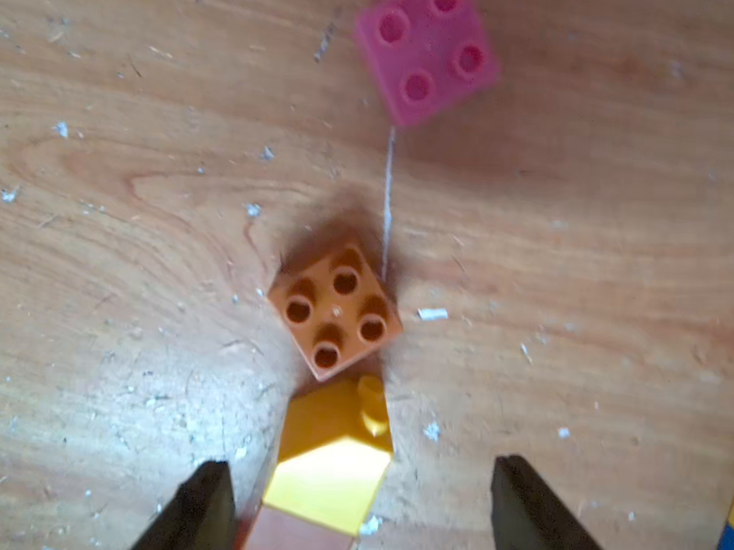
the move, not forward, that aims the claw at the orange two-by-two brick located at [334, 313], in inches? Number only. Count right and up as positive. -0.4, +0.1
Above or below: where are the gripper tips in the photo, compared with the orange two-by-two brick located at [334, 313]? below
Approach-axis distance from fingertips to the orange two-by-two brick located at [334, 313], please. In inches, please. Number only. 2.0
